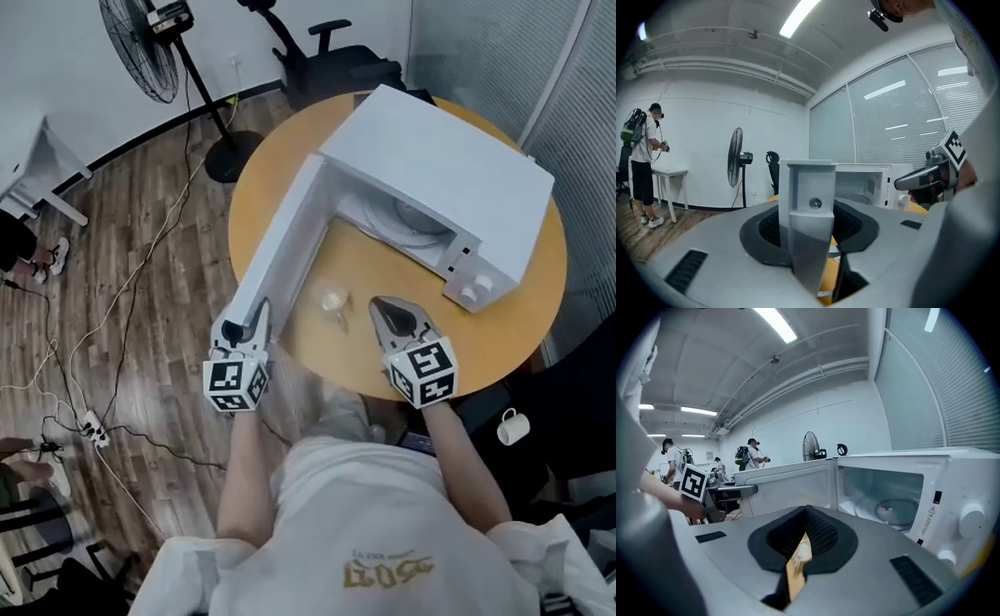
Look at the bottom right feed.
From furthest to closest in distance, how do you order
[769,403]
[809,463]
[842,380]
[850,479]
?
1. [769,403]
2. [842,380]
3. [850,479]
4. [809,463]

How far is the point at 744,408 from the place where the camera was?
236.4cm

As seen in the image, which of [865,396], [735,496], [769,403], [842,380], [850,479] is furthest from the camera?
[769,403]

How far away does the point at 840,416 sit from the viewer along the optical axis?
178.4 centimetres

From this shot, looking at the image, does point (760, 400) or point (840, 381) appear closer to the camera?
point (840, 381)

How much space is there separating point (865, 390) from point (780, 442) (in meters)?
2.486

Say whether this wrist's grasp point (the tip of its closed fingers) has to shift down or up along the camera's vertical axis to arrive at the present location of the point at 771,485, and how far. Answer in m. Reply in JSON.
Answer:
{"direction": "down", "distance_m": 0.027}

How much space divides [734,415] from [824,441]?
145.04 inches

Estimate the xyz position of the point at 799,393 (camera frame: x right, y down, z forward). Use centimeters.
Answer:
(-18.4, -183.7, 219.5)

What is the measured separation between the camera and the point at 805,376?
1.585 metres

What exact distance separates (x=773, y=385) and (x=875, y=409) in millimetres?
2712

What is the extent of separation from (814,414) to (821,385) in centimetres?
82.7

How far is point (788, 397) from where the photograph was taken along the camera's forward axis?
2.348 metres

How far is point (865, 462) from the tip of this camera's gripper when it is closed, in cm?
20.2

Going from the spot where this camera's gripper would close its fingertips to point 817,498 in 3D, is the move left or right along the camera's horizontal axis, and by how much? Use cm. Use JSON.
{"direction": "right", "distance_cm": 5.3}

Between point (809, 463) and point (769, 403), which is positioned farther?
point (769, 403)

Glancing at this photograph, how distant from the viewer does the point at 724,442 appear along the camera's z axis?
13.371 ft

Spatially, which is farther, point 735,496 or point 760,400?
point 760,400

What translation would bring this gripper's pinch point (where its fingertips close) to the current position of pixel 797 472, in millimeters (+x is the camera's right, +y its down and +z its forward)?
(-21, -10, 186)

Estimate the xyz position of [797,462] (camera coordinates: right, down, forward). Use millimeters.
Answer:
(-217, 75, 2316)

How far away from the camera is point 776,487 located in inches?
10.76

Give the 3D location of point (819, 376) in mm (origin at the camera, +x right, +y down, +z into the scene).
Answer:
(300, -1794, 1565)

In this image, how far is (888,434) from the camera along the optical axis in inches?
51.70

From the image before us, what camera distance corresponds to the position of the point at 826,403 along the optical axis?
75.06 inches

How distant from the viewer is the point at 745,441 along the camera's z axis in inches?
124.08

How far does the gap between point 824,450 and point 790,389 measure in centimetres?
177.0

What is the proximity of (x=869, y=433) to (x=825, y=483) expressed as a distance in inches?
68.97
